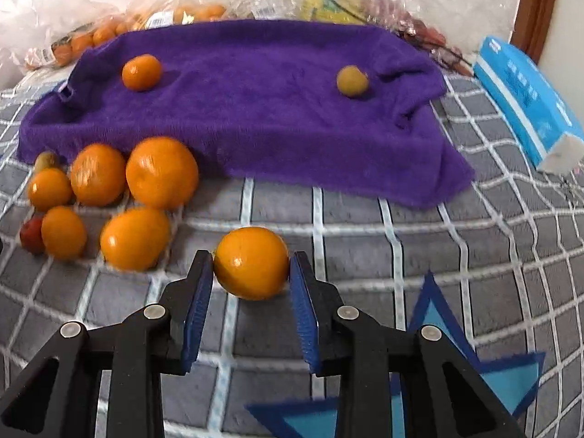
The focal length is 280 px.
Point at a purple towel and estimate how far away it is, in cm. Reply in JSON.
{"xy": [246, 104], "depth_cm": 22.8}
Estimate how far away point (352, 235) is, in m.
0.15
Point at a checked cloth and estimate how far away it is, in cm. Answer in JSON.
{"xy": [337, 242], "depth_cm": 14.6}
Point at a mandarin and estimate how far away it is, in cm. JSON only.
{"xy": [251, 263], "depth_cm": 10.2}
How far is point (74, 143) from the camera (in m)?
0.18
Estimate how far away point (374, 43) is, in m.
0.26
